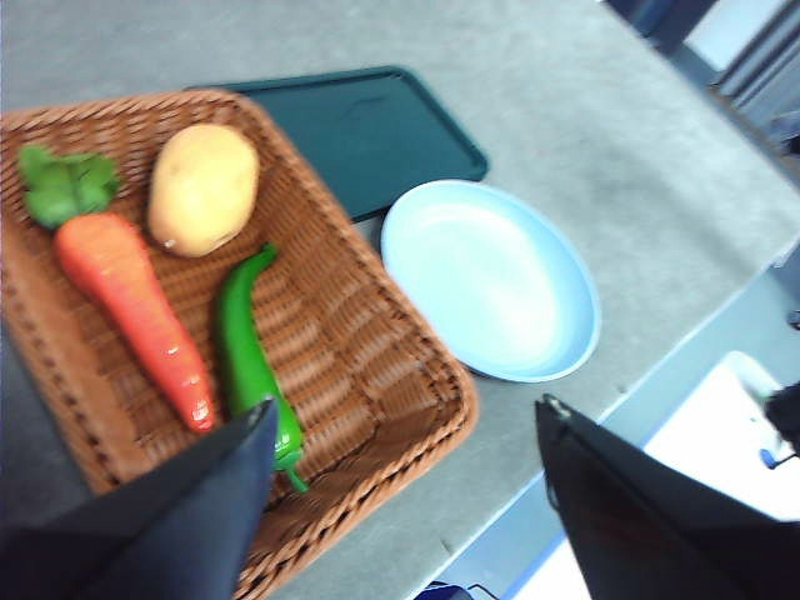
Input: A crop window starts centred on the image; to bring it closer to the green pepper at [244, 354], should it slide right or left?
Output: left
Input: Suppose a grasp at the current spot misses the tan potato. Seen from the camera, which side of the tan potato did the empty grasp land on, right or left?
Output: right
